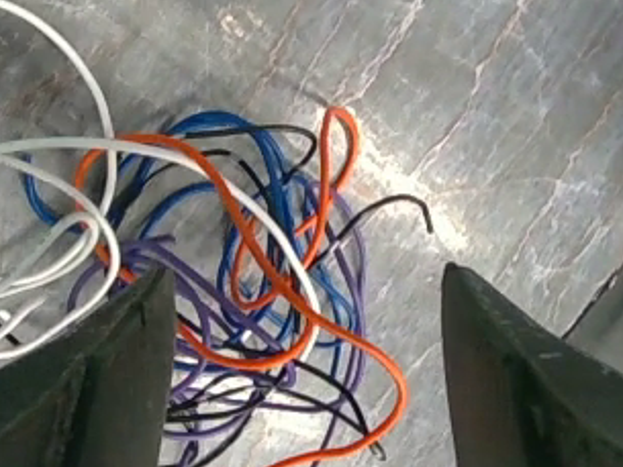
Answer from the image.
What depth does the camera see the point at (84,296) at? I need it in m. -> ~0.199 metres.
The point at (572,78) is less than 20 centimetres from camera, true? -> No.
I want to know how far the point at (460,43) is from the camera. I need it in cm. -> ~22.8 centimetres.
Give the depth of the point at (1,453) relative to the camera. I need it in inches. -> ~2.7 inches.
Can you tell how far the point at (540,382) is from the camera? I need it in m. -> ~0.091 metres.
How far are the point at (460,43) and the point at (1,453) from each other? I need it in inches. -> ~7.4 inches.
